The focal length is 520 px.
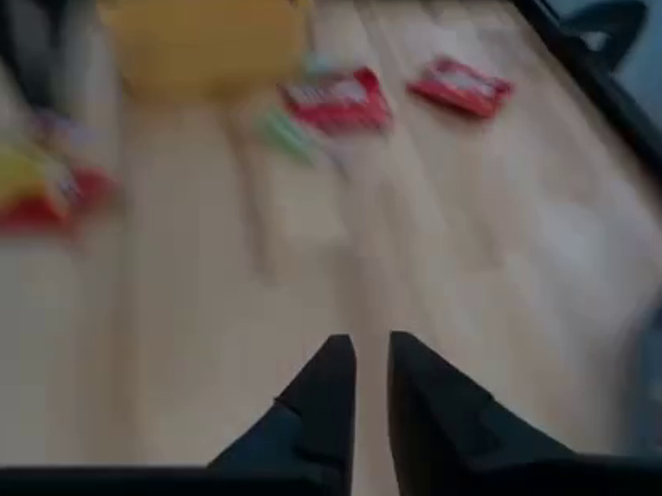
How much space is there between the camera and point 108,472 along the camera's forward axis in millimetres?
35

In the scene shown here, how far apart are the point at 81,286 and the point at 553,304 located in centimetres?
28.2

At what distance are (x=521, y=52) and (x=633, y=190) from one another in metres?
0.185

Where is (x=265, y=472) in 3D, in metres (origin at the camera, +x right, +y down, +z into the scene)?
(-0.004, 0.015, 0.035)

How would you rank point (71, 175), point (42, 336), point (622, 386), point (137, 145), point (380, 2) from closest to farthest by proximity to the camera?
point (42, 336) → point (622, 386) → point (71, 175) → point (137, 145) → point (380, 2)

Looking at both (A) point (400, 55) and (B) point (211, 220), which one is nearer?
(B) point (211, 220)

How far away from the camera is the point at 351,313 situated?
0.303 metres

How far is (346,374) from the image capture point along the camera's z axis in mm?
84

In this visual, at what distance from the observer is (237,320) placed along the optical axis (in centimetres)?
29.1

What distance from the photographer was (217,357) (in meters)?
0.275

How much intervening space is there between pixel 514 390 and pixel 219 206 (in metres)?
0.210

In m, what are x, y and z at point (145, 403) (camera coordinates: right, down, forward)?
(-0.093, 0.078, 0.254)

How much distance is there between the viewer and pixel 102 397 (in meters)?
0.253

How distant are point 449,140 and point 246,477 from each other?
1.327 ft

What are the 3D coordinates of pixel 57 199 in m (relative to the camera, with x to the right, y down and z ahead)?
(-0.171, -0.030, 0.317)

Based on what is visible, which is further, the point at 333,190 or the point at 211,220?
the point at 333,190

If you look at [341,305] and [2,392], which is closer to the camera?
[2,392]

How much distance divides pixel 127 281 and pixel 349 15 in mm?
357

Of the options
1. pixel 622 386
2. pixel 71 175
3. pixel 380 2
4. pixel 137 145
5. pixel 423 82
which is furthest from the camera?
pixel 380 2

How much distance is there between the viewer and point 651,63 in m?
2.201

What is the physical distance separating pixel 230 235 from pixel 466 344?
0.157 meters

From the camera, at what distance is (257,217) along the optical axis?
1.116 ft

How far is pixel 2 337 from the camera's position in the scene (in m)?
0.265
